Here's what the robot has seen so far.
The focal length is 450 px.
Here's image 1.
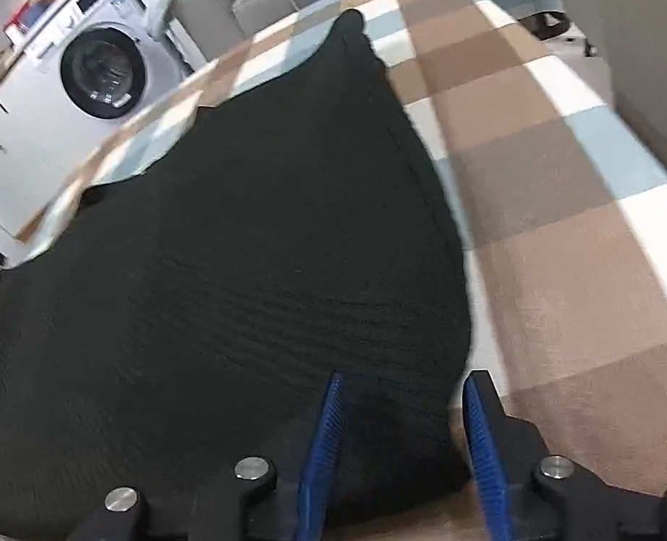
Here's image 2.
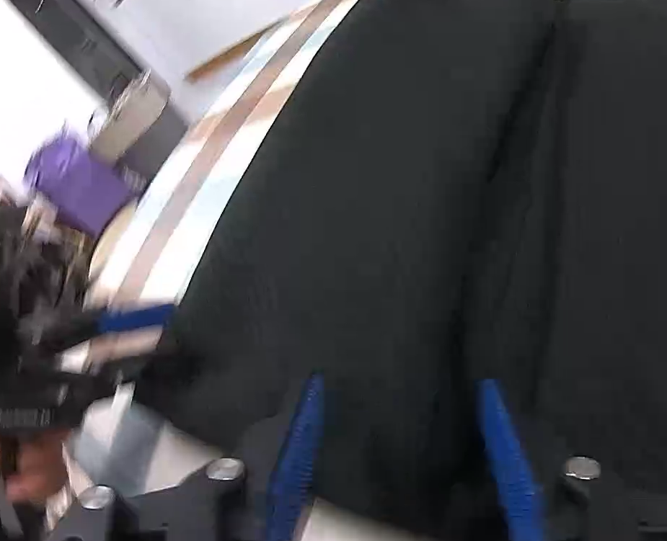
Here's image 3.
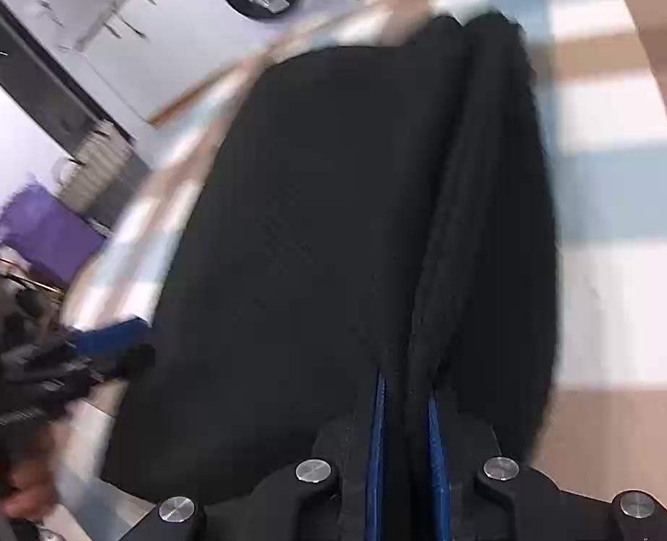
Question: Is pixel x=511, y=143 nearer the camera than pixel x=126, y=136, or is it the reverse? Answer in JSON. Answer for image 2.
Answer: {"estimate": "pixel x=511, y=143"}

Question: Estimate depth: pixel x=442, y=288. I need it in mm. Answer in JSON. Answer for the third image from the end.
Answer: {"estimate_mm": 173}

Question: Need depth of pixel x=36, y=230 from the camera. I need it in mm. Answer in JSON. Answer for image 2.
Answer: {"estimate_mm": 1421}

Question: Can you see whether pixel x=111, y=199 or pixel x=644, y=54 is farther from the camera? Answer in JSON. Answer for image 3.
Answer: {"estimate": "pixel x=111, y=199"}

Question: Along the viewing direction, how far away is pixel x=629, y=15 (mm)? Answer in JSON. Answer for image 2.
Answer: {"estimate_mm": 169}

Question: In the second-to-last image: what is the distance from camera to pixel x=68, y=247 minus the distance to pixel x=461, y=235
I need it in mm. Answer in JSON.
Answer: {"estimate_mm": 1337}

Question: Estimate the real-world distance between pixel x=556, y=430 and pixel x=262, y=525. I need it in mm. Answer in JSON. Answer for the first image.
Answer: {"estimate_mm": 104}

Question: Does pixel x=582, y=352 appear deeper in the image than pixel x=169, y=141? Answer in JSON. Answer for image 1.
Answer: {"estimate": false}

